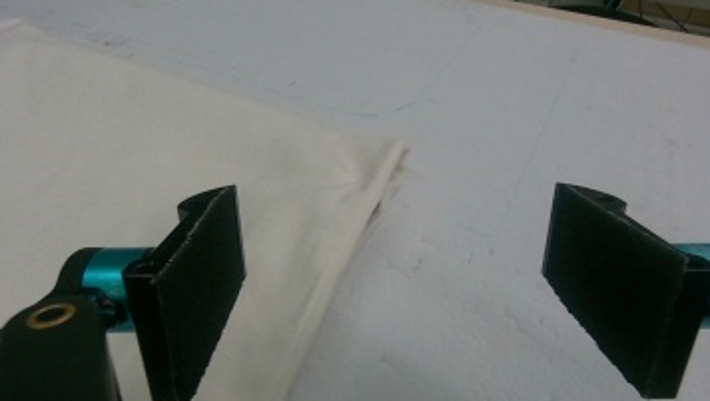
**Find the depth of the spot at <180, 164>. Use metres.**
Approx. 0.213 metres.

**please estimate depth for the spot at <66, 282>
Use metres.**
Approx. 0.074 metres.

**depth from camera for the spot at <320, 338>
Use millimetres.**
Approx. 147 millimetres.

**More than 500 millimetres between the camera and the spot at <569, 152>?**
No.

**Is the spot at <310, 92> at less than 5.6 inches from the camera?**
No.

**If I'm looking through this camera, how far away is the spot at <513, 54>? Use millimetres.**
Approx. 299 millimetres.

